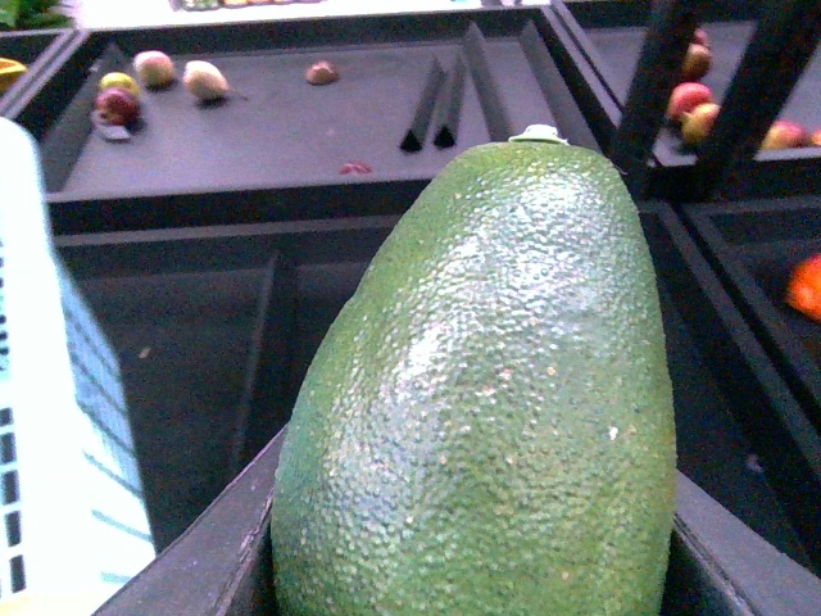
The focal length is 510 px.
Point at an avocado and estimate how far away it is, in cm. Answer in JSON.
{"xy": [488, 385], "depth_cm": 6.0}
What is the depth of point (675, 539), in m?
0.07
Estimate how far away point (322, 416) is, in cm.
6.5
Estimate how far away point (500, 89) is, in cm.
109.1
